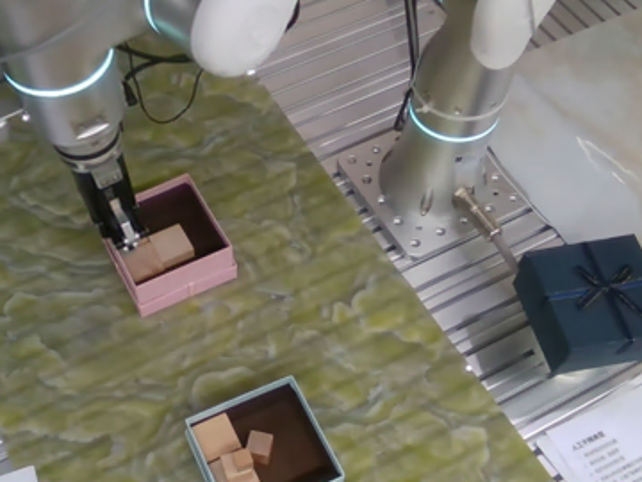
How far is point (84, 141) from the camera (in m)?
0.79
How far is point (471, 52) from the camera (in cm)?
98.7
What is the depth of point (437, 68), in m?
1.04
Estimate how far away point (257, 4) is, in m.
0.65
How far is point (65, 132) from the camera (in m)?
0.77
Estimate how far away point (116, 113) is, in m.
0.79
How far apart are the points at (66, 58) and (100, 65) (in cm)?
4.1
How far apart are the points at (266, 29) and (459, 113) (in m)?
0.47
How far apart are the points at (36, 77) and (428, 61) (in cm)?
54.8
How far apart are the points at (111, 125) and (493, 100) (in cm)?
53.1
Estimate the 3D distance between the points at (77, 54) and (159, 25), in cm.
7.4
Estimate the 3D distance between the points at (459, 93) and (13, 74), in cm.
57.7
